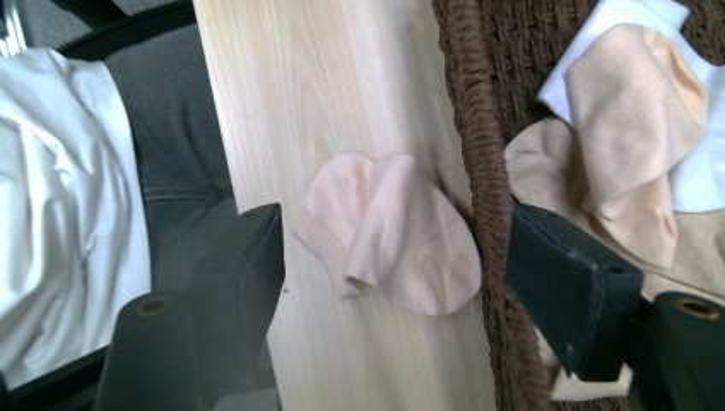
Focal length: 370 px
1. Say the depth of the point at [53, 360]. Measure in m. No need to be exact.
0.31
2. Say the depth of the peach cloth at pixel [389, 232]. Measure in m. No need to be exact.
0.22
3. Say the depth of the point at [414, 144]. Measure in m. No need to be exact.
0.25
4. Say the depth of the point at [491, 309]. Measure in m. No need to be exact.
0.21
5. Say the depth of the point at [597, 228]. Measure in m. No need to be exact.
0.22
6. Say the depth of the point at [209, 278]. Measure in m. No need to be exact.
0.07
